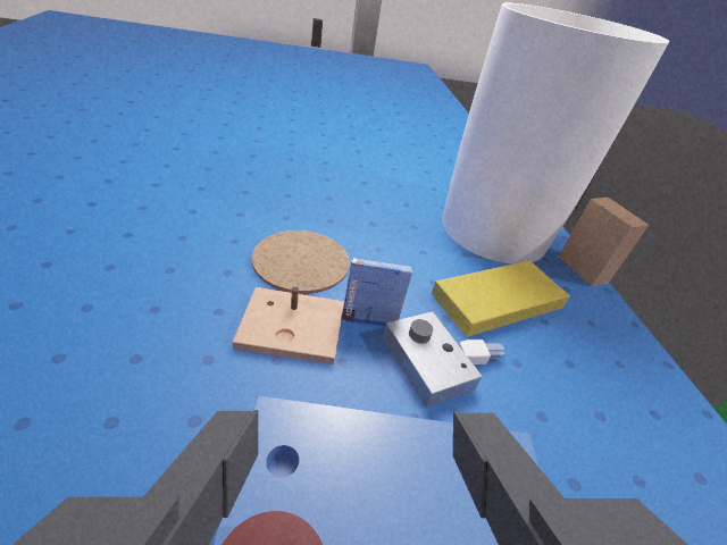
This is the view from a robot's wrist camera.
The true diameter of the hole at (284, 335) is 1.4cm.
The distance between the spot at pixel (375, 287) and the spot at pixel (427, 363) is 6.9cm.
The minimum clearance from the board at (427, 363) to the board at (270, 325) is 3.6cm.
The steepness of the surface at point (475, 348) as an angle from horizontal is 1°.
